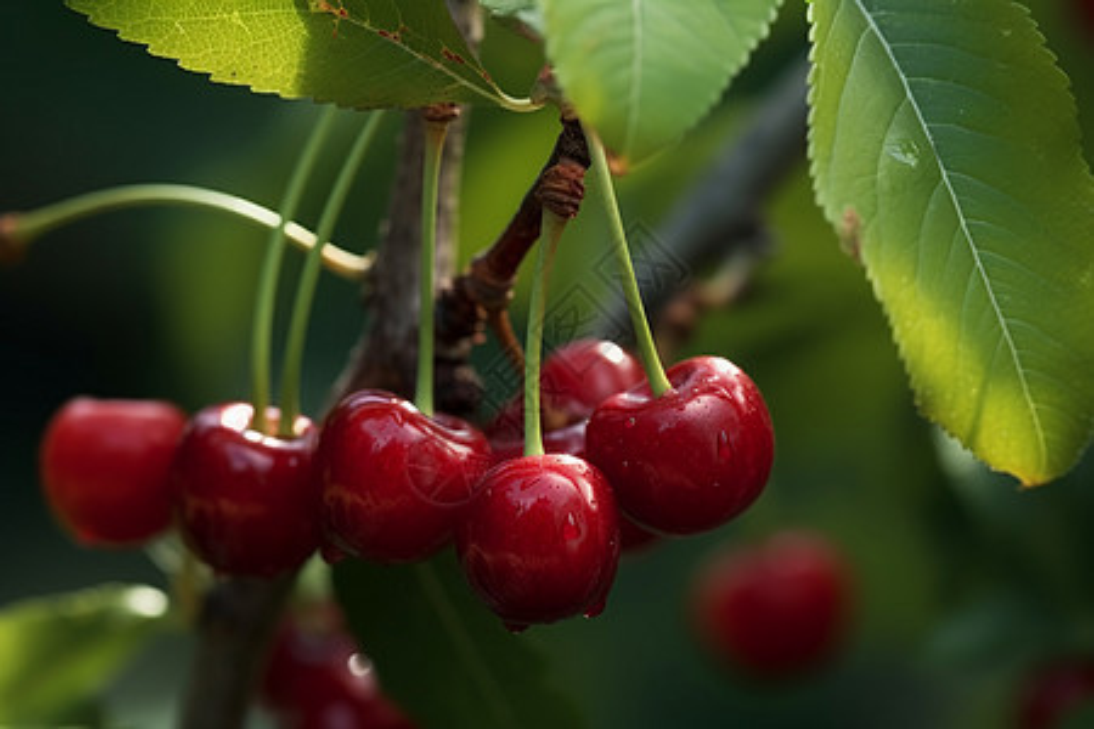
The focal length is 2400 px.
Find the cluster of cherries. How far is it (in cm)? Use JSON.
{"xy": [429, 479], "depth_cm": 29.3}
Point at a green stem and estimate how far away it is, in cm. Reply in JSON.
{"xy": [273, 270], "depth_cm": 32.5}
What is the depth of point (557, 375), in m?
0.33
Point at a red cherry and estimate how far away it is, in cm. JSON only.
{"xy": [684, 448], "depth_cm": 28.9}
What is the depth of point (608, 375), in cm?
33.1
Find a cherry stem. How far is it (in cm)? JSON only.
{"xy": [312, 278], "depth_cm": 32.3}
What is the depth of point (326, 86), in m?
0.29
